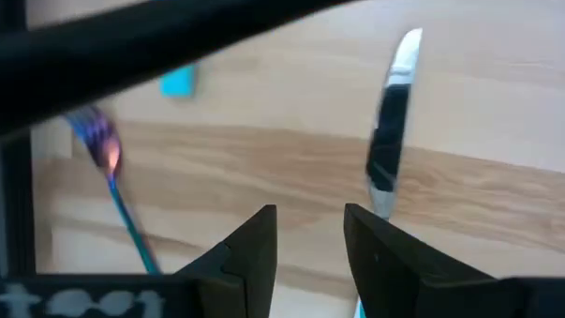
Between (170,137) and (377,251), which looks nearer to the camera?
(377,251)

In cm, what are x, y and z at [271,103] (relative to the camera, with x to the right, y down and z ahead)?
(-0.7, -3.6, 20.1)

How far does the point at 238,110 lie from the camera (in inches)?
8.06

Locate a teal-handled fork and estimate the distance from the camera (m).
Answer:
[115, 189], 0.223 m

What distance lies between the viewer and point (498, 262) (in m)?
0.193

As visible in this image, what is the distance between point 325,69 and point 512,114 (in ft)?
0.375

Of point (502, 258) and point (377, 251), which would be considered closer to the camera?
point (377, 251)

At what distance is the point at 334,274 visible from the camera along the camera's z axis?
219 mm

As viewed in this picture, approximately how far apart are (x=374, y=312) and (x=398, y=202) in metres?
0.130

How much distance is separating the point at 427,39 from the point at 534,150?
9.3cm

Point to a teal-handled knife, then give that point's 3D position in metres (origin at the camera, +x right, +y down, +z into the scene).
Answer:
(391, 134), at (0.067, -0.015, 0.186)

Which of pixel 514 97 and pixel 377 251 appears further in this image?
pixel 514 97

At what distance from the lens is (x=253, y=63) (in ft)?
0.648

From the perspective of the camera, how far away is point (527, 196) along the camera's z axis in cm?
18.4

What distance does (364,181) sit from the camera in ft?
0.650

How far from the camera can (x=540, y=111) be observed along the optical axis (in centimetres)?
17.4

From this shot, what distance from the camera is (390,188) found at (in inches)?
7.62

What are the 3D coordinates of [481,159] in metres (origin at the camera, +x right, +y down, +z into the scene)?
(0.123, 0.000, 0.185)

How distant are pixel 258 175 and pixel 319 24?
105 mm
